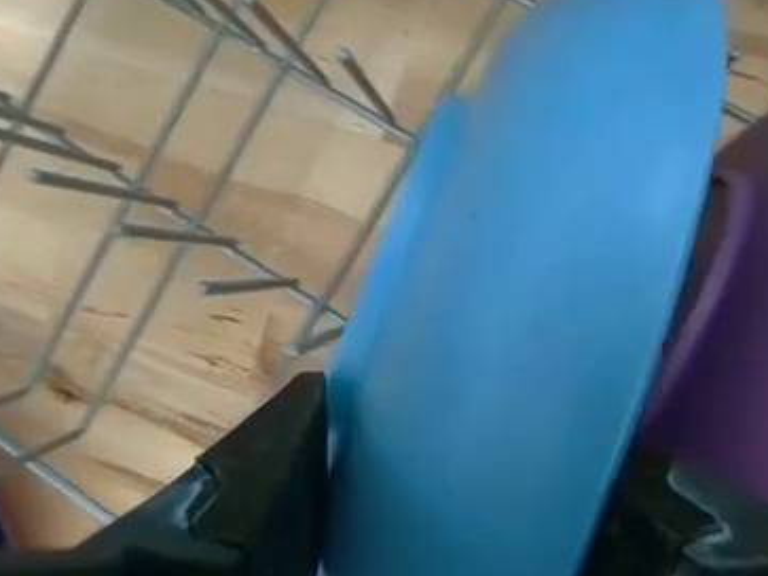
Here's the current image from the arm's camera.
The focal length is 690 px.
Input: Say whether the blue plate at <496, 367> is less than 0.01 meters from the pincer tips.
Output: No
